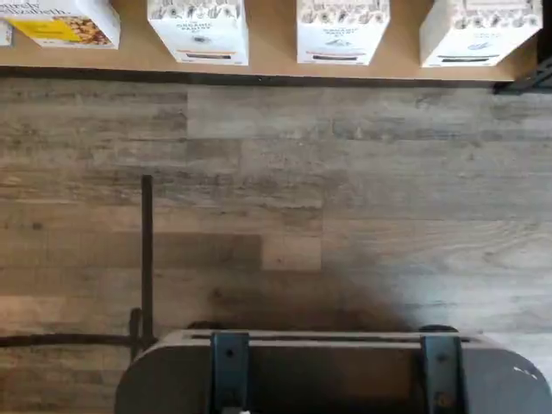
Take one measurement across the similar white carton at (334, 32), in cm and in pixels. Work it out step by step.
True span: about 11.8 cm
Edge pixels: (297, 32), (384, 32)
Span in pixels = 384 - 297 = 87 px
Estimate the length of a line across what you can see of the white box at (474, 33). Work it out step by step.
True span: about 18.1 cm
Edge pixels: (420, 33), (535, 33)
Span in pixels = 535 - 420 = 115 px
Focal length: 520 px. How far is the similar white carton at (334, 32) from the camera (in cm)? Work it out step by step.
Distance from the camera = focal length * true span / span in pixels = 520 * 11.8 / 87 = 70.5 cm
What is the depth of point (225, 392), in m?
0.592
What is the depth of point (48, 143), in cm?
94.7
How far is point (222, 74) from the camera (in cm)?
88.9
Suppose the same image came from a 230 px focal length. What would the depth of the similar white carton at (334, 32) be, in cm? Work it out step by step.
Distance from the camera = focal length * true span / span in pixels = 230 * 11.8 / 87 = 31.2 cm
